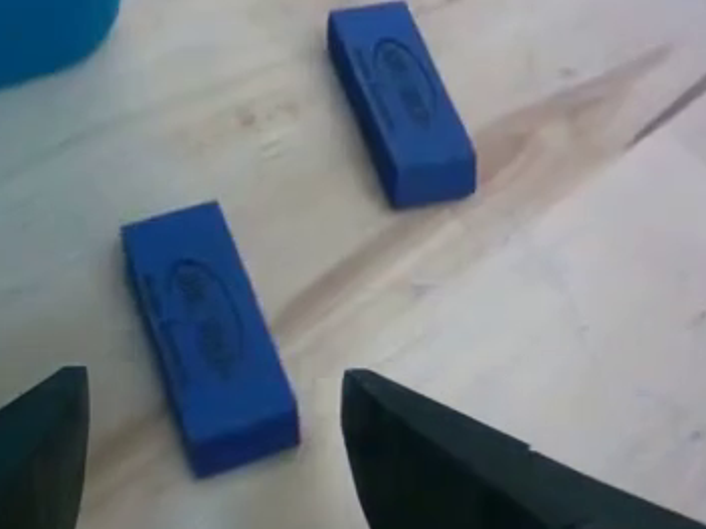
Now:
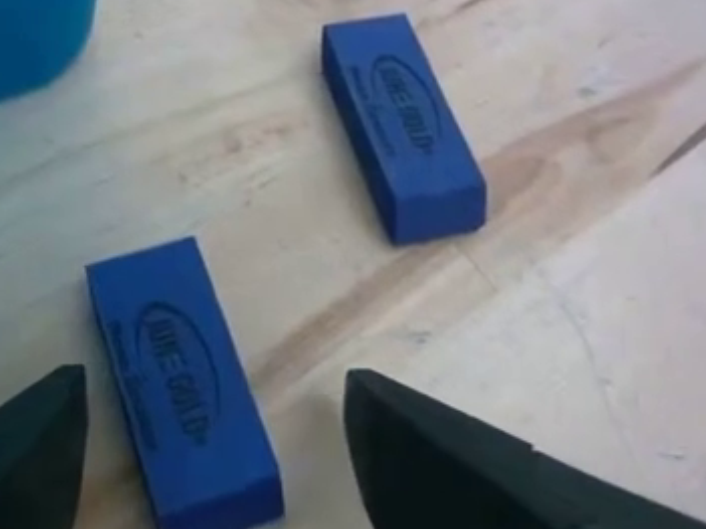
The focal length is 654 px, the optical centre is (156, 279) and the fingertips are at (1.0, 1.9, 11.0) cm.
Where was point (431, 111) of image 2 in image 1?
[428, 89]
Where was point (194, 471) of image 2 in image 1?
[221, 403]
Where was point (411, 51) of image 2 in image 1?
[410, 34]
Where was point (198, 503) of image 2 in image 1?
[224, 433]
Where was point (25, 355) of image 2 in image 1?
[62, 311]
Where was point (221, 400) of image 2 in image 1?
[244, 342]
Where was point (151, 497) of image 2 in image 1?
[183, 426]
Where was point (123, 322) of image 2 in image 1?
[156, 276]
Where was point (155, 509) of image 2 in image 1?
[187, 436]
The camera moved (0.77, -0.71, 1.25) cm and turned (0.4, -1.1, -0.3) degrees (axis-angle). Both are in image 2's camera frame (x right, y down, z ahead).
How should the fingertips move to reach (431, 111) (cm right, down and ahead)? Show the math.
In image 1: (428, 89)
Lens distortion: small
Corrected for the turn = (428, 89) rotated by (-0.4, 1.1, 0.3) degrees = (443, 94)
Shift in y = 94 − 111 = -17 px
Pixels from centre = 94 − 279 = -185 px
Depth = (focal length × move down − pixels from centre × move ahead) / shift = (654 × (-0.71) − (-185) × 1.25) / (-17) = (-464.34 − (-231.25)) / (-17) = -233.09 / (-17) = 13.7 cm
Right of the camera = (x − centre x) × depth / focal length = (431 − 156) × 13.7 / 654 = 5.8 cm
Down from the camera = (y − centre y) × depth / focal length = (111 − 279) × 13.7 / 654 = -3.5 cm
Offset = (right, down, depth) − fingertips = (5.8, -3.5, 13.7) − (1.0, 1.9, 11.0) = (4.8, -5.4, 2.7) cm
Between the fingers? no
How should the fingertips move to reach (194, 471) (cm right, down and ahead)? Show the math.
In image 1: (221, 403)
Lens distortion: small
Corrected for the turn = (221, 403) rotated by (-0.4, 1.1, 0.3) degrees = (233, 408)
Shift in y = 408 − 471 = -63 px
Pixels from centre = 408 − 279 = 129 px
Depth = (focal length × move down − pixels from centre × move ahead) / shift = (654 × (-0.71) − 129 × 1.25) / (-63) = (-464.34 − 161.25) / (-63) = -625.59 / (-63) = 9.9 cm
Right of the camera = (x − centre x) × depth / focal length = (194 − 156) × 9.9 / 654 = 0.6 cm
Down from the camera = (y − centre y) × depth / focal length = (471 − 279) × 9.9 / 654 = 2.9 cm
Offset = (right, down, depth) − fingertips = (0.6, 2.9, 9.9) − (1.0, 1.9, 11.0) = (-0.4, 1.0, -1.1) cm
Between the fingers? yes
